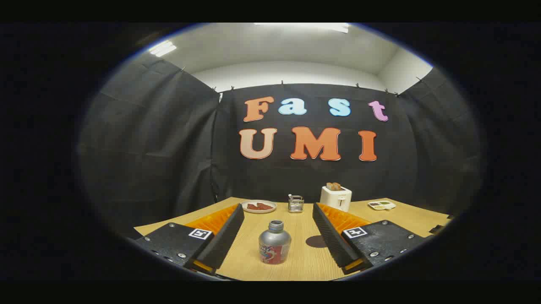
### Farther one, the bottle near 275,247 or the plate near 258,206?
The plate.

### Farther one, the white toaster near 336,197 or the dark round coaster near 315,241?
The white toaster.

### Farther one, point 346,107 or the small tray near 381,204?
Point 346,107.

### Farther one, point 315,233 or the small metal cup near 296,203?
The small metal cup near 296,203.

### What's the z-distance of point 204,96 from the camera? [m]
0.966 m.

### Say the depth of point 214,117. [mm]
1097 mm.

